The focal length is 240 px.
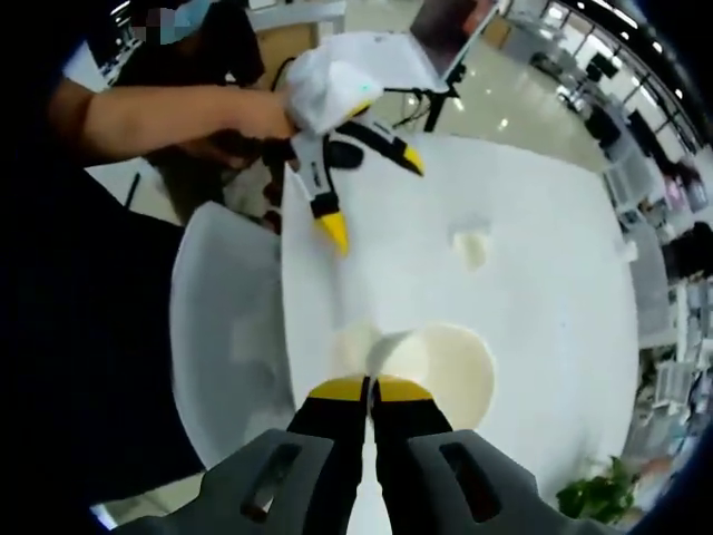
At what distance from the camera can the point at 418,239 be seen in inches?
16.96

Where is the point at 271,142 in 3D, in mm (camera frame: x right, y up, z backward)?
(-105, 143, -215)

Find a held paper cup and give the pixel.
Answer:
[440,362]

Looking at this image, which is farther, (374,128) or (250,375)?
(250,375)

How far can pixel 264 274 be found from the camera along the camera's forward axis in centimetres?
39.9

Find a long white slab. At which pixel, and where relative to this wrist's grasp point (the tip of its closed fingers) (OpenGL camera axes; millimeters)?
(557, 279), offset (459, 38, -311)

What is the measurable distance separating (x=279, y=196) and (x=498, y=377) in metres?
1.154

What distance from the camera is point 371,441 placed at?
0.328 meters

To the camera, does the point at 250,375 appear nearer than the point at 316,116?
No

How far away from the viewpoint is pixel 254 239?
36.2cm

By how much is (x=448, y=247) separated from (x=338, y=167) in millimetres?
278

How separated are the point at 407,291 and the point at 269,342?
274 mm

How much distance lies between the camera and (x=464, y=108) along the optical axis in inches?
62.80

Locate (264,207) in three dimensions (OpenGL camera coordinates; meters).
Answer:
(-0.538, 0.341, -1.130)

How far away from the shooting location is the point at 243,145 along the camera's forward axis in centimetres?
70.3

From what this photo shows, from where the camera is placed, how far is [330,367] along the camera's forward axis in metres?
0.362

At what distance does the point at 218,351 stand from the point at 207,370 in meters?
0.037

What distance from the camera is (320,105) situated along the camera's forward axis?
16.1 cm

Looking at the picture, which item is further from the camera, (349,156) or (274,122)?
(349,156)
